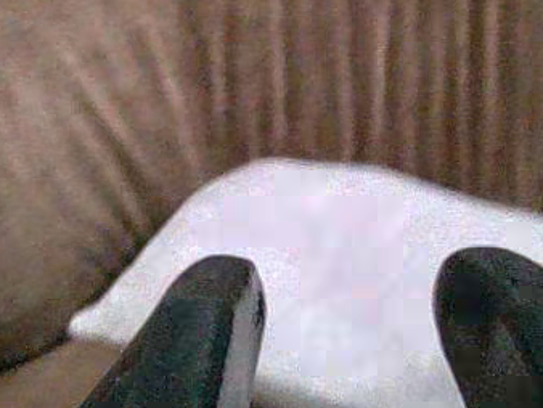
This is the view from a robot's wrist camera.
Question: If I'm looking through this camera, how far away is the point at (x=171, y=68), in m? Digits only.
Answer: 0.619

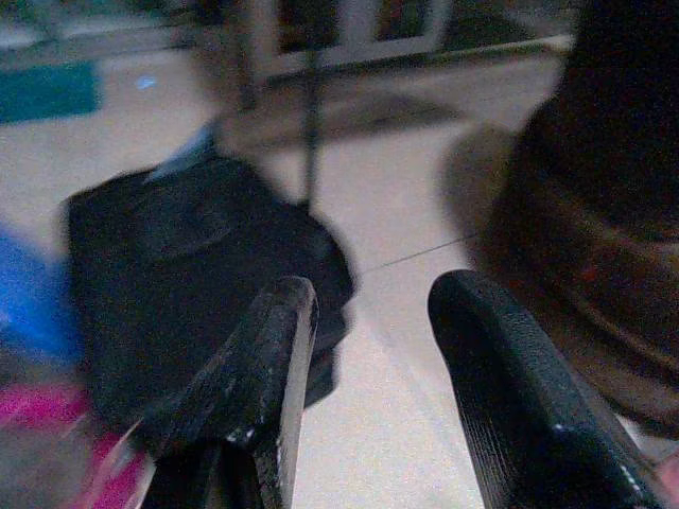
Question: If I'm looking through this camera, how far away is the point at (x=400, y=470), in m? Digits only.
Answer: 0.694

